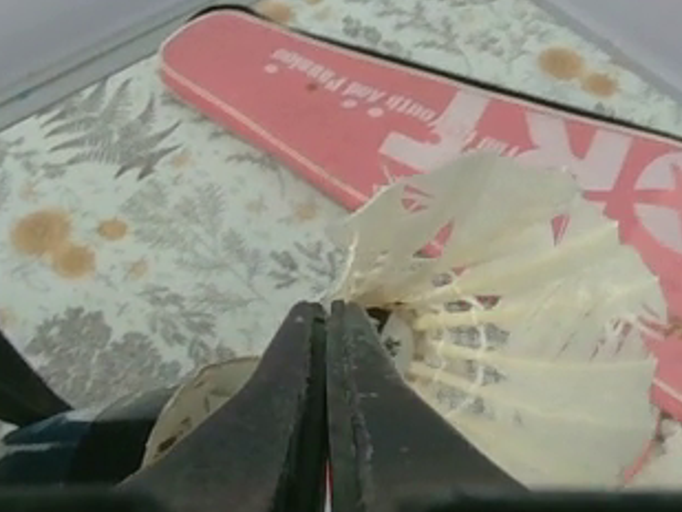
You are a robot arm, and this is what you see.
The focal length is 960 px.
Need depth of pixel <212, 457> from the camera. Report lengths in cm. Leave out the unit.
8.7

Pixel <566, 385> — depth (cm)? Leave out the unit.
17.4

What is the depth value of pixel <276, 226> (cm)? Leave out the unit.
72.2

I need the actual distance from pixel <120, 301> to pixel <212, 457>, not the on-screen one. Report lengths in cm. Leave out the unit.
61.7

